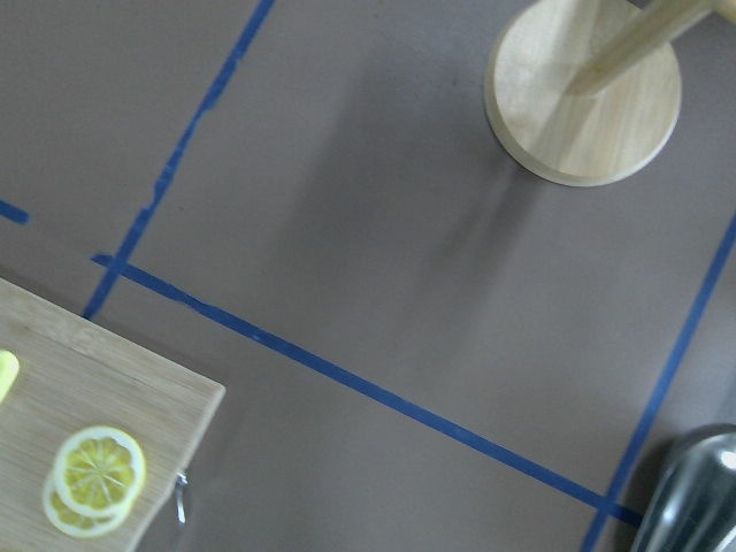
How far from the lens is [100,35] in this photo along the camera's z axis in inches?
15.34

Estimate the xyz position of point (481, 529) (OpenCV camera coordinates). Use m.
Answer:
(0.081, 0.185, 0.386)

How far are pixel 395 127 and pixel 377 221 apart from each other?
7.3 centimetres

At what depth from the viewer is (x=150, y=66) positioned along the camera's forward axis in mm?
391

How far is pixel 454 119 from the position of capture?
15.83 inches

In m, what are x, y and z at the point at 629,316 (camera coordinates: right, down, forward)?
(0.196, 0.032, 0.401)

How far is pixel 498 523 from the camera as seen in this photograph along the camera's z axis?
1.268 ft

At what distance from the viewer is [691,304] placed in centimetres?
40.4

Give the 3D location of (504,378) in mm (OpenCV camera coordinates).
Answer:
(100, 77, 393)

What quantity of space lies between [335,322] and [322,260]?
4.6 centimetres

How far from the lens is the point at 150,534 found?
369mm

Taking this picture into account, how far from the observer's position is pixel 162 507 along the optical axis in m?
0.37

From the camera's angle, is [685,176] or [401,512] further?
[685,176]

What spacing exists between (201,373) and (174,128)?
0.18 meters

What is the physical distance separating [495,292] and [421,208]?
83mm

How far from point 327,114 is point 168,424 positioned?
0.25 meters

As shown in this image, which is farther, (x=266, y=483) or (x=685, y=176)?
(x=685, y=176)

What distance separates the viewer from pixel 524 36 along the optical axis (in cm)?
40.1

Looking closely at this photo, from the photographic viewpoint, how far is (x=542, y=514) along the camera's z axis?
1.275 feet

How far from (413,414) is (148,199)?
0.812 feet

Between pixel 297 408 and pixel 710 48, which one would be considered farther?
pixel 710 48
